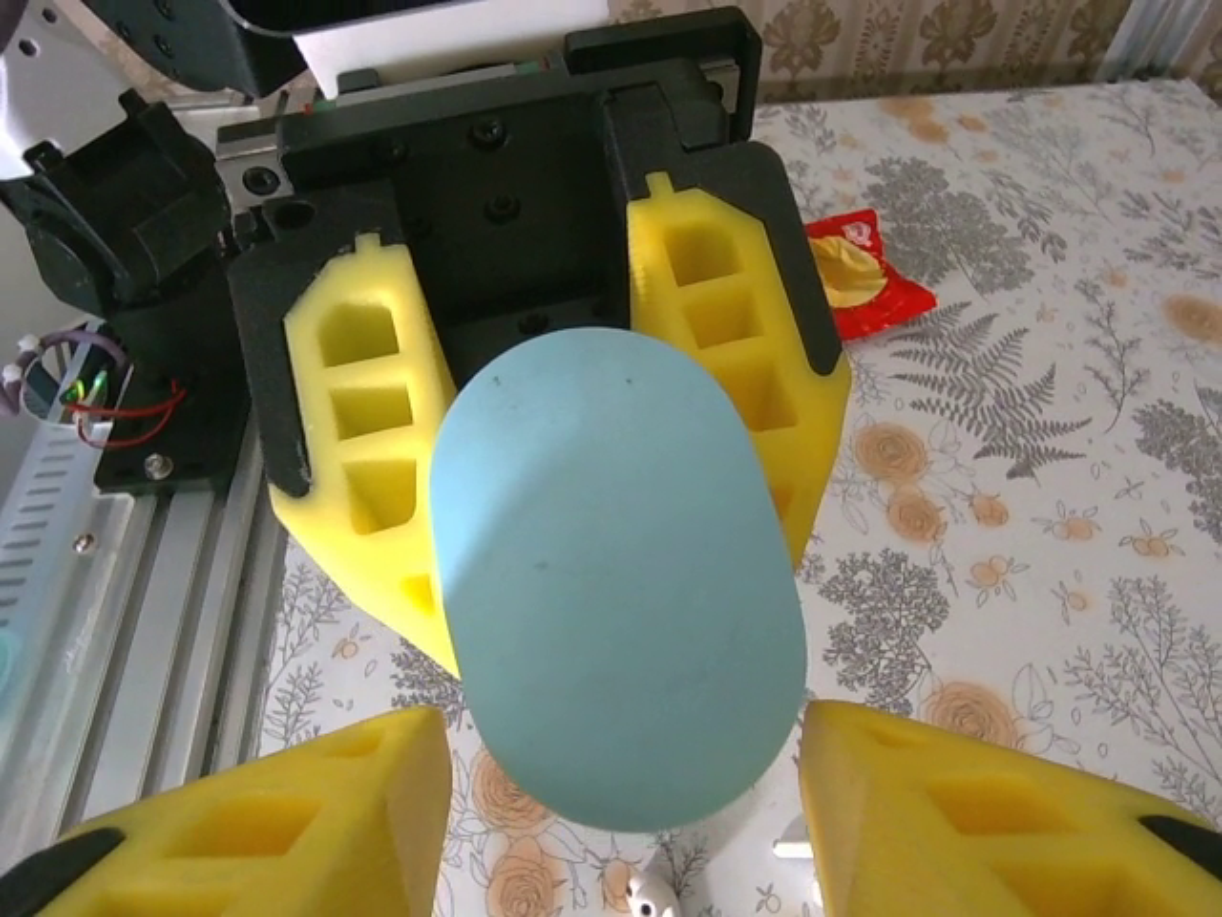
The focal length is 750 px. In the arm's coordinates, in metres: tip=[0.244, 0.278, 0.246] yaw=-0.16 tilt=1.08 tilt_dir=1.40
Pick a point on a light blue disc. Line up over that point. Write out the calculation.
Light blue disc: pixel (611, 574)
Going straight down, the gripper lands at: (626, 742)
Gap right in the image ≈ -0.002 m
Gap up in the image ≈ 0.011 m
Image right, in the arm's axes = (cos(yaw), sin(yaw)) = (cos(-0.16), sin(-0.16)) = (0.987, -0.159)
Image up, in the arm's axes = (-sin(yaw), cos(yaw)) = (0.159, 0.987)
Move = gap right * image right + gap up * image up = -0.002 * (0.987, -0.159) + 0.011 * (0.159, 0.987) = (0.000, 0.011) m
New position = tip + move = (0.244, 0.278) + (0.000, 0.011) = (0.244, 0.289) m
Distance to move = sqrt(0.000^2 + 0.011^2) = 0.011 m
Lined up before the move (within 0.02 m)? 0.011 < 0.02, so yes
